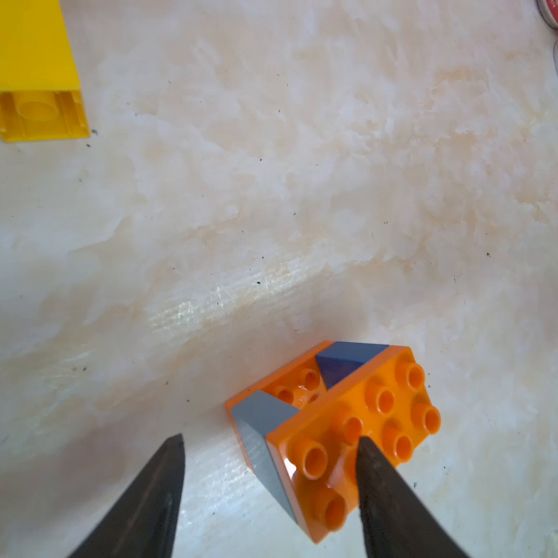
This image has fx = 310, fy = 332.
**Do you need to move left to be aligned with the blue plastic lego brick at (342,357)?**
No.

